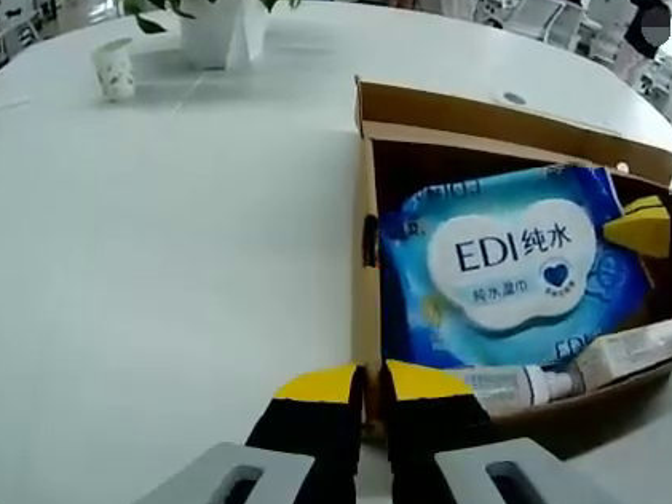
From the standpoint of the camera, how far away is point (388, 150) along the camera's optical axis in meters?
0.19

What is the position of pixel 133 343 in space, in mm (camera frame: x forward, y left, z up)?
(196, 141, -66)

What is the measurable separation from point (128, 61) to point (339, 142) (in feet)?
1.17

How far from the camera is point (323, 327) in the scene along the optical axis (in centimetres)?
21.5

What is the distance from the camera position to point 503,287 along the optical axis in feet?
0.57

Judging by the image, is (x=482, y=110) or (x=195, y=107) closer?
(x=482, y=110)

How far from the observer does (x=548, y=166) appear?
0.18m

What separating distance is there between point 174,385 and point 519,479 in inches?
7.70

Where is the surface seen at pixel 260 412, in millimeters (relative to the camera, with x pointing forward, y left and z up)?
(179, 46, -95)

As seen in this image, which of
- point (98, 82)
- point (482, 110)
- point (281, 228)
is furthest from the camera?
point (98, 82)

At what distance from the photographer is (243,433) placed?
17.1 centimetres

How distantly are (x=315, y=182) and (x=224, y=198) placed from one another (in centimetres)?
8.3

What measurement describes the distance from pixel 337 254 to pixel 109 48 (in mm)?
453

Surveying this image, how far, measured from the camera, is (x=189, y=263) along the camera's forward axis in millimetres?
239

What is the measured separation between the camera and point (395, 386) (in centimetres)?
9.4

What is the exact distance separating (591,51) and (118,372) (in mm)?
4328

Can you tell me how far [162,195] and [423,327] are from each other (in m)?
0.25

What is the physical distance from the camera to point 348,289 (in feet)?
0.77

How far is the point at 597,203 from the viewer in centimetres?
16.6

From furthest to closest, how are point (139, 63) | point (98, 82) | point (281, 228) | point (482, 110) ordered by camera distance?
1. point (139, 63)
2. point (98, 82)
3. point (482, 110)
4. point (281, 228)

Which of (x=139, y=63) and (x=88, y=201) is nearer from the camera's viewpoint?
(x=88, y=201)

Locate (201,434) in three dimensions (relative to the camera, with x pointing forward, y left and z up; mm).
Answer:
(167, 81, -109)

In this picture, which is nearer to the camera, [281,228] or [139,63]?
[281,228]
